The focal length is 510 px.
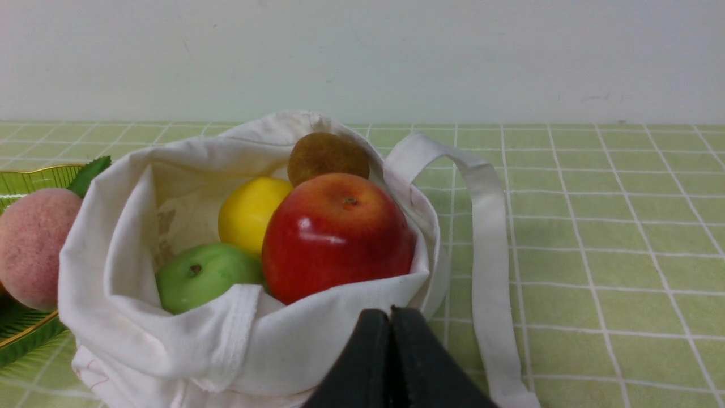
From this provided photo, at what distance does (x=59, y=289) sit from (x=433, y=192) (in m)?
0.300

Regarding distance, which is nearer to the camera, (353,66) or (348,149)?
(348,149)

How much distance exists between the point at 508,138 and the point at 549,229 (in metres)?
0.153

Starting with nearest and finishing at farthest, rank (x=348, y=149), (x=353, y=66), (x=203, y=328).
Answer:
1. (x=203, y=328)
2. (x=348, y=149)
3. (x=353, y=66)

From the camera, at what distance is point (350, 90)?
0.568 metres

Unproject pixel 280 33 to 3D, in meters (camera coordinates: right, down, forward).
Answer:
(-0.086, -0.184, 0.534)

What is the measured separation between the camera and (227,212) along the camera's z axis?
32.5 centimetres

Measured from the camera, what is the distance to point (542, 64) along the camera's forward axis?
520 mm

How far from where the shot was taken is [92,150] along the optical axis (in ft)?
1.801

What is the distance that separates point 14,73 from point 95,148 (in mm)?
163

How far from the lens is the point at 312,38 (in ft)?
1.751

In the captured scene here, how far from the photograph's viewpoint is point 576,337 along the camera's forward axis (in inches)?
12.41

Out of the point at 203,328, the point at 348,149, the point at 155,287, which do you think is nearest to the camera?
the point at 203,328

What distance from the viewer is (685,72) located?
506 millimetres

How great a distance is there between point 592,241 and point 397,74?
0.268 m

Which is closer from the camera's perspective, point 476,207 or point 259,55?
point 476,207

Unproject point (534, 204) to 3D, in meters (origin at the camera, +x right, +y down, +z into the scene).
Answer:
(0.143, -0.005, 0.430)

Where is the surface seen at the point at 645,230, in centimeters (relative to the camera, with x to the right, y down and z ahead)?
(21.9, 1.6, 40.0)

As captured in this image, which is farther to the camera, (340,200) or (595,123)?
(595,123)

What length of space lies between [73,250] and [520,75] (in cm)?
44.4

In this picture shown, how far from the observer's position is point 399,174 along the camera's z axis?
0.319 m

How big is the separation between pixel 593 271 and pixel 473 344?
0.114m

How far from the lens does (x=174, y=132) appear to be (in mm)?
578
